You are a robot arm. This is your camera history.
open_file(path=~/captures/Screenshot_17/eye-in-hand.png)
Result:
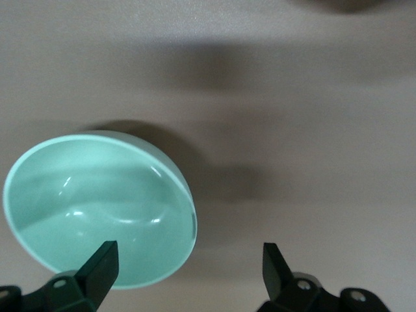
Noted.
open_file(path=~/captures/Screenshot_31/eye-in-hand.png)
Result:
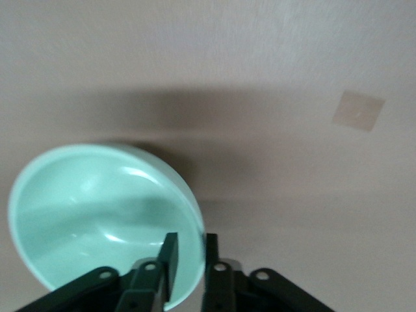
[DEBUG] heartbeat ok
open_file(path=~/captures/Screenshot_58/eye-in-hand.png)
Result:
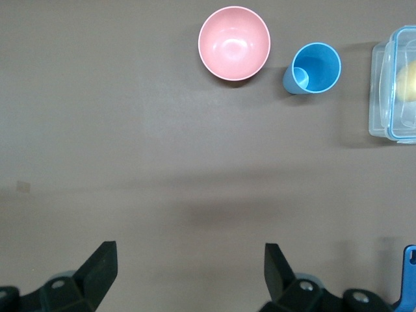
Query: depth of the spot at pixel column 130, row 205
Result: 55.5 cm
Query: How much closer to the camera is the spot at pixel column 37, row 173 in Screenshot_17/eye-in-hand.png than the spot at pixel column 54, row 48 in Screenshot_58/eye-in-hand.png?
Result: 34.4 cm
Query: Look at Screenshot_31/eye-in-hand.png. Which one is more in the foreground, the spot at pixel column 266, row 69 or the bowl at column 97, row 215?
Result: The spot at pixel column 266, row 69
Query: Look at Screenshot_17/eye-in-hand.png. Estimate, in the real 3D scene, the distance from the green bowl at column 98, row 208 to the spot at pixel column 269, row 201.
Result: 15.5 cm
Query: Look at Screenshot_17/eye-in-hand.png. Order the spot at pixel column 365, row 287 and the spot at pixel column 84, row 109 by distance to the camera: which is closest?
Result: The spot at pixel column 84, row 109
